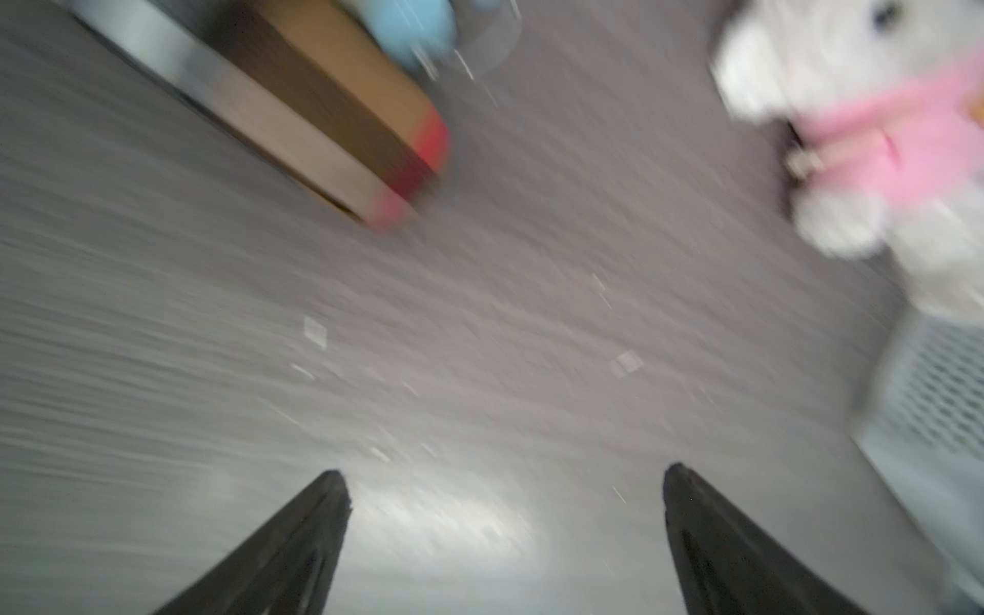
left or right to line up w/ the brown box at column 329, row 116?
Left
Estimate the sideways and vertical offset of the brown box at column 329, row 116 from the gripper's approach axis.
Left by 65 mm and up by 87 mm
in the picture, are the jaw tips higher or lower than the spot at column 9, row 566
Higher
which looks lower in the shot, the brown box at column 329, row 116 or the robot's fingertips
The robot's fingertips
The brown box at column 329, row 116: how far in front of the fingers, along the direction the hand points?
86 mm
